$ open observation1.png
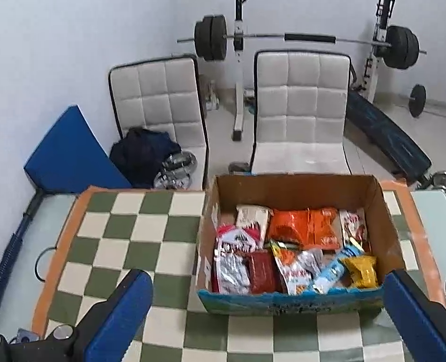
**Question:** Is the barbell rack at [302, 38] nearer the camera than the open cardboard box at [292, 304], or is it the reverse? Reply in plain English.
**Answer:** For the barbell rack at [302, 38] versus the open cardboard box at [292, 304], closer to the camera is the open cardboard box.

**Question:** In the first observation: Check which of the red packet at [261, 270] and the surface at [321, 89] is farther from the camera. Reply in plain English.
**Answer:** Checking the red packet at [261, 270] against the surface at [321, 89], the farther from the camera turns out to be the surface at [321, 89].

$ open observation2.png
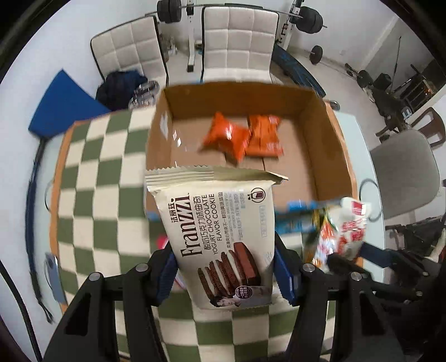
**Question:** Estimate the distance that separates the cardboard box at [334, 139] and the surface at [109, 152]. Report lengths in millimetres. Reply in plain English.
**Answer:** The distance separating the cardboard box at [334, 139] and the surface at [109, 152] is roughly 510 mm.

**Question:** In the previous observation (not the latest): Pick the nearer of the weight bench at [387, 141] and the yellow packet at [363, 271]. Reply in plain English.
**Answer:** Comparing how far the weight bench at [387, 141] and the yellow packet at [363, 271] are from the camera, the nearer is the yellow packet.

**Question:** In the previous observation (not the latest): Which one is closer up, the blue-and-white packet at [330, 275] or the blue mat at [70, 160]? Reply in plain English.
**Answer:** Depth-wise, of the blue-and-white packet at [330, 275] and the blue mat at [70, 160], the nearer is the blue-and-white packet.

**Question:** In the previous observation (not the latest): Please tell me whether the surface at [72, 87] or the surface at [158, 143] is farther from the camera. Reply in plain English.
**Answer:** Checking the surface at [72, 87] against the surface at [158, 143], the farther from the camera turns out to be the surface at [158, 143].

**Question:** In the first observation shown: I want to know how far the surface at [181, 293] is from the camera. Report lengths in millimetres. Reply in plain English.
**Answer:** The distance from the camera to the surface at [181, 293] is 527 mm.

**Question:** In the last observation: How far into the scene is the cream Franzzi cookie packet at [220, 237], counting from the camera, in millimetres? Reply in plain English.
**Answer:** The cream Franzzi cookie packet at [220, 237] lies at roughly 87 mm from the camera.

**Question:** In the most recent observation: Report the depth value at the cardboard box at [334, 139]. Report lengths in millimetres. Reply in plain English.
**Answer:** The distance between the lens and the cardboard box at [334, 139] is 272 mm.

